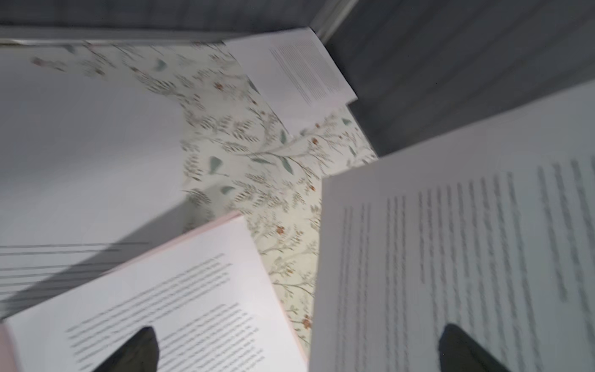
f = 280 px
[request] Am I right that point 400,70 is closer to the camera than point 495,105, or not?
a. Yes
b. No
[reply] b
[request] What's nearer the camera in this picture, point 102,151 or point 320,13?
a. point 102,151
b. point 320,13
[reply] a
[request] Of point 265,332 and point 561,8, which has the smaller depth?
a. point 265,332
b. point 561,8
[reply] a
[request] So how far away from us is point 146,219 in this picture?
a. 60.1cm
b. 190.0cm
c. 33.8cm
d. 106.9cm
[reply] c
